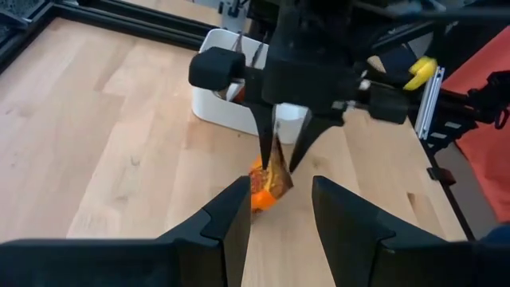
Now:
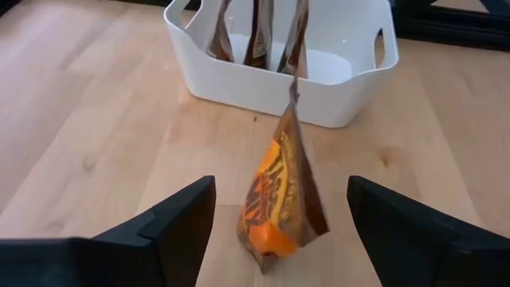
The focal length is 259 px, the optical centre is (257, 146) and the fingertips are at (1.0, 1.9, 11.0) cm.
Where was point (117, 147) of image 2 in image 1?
[151, 151]
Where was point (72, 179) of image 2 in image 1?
[126, 171]
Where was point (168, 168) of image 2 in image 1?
[188, 165]
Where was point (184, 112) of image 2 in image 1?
[192, 129]
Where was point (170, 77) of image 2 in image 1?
[179, 103]
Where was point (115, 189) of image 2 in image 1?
[156, 178]
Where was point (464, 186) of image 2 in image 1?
[357, 181]
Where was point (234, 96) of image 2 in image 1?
[227, 121]
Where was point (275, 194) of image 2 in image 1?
[265, 178]
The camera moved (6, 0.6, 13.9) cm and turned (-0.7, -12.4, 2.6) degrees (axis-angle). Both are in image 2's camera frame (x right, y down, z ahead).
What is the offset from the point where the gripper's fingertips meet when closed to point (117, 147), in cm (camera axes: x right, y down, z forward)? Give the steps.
Match in image 1: (151, 151)
Lens distortion: small
Corrected for the turn = (151, 151) rotated by (0.7, 12.4, -2.6) degrees = (212, 151)
Parallax in x = 212 − 117 = 95 px
Pixels from centre = 212 − 257 = -45 px
Depth = (focal length × move right − pixels from centre × move ahead) ÷ parallax = (259 × 6 − (-45) × 13.9) ÷ 95 = (1554 − (-625.5)) ÷ 95 = 2179.5 ÷ 95 = 22.9 cm
Right of the camera = (x − centre x) × depth ÷ focal length = (117 − 257) × 22.9 ÷ 259 = -12.4 cm
Down from the camera = (y − centre y) × depth ÷ focal length = (147 − 146) × 22.9 ÷ 259 = 0.1 cm
Offset = (right, down, depth) − fingertips = (-12.4, 0.1, 22.9) − (1.0, 1.9, 11.0) = (-13.4, -1.8, 11.9) cm
Would closing now pinch that exact spot? no
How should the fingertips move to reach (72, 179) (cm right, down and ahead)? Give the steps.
Match in image 1: (126, 171)
Lens distortion: small
Corrected for the turn = (126, 171) rotated by (0.7, 12.4, -2.6) degrees = (192, 170)
Parallax in x = 192 − 72 = 120 px
Pixels from centre = 192 − 257 = -65 px
Depth = (focal length × move right − pixels from centre × move ahead) ÷ parallax = (259 × 6 − (-65) × 13.9) ÷ 120 = (1554 − (-903.5)) ÷ 120 = 2457.5 ÷ 120 = 20.5 cm
Right of the camera ≈ -14.8 cm
Down from the camera ≈ 2.7 cm
Offset = (right, down, depth) − fingertips = (-14.8, 2.7, 20.5) − (1.0, 1.9, 11.0) = (-15.8, 0.8, 9.5) cm
Would closing now pinch that exact spot? no
